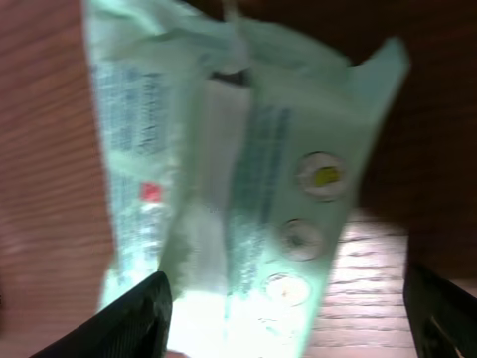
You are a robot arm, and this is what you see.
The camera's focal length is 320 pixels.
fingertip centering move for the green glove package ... 0.8 cm left / 5.5 cm up
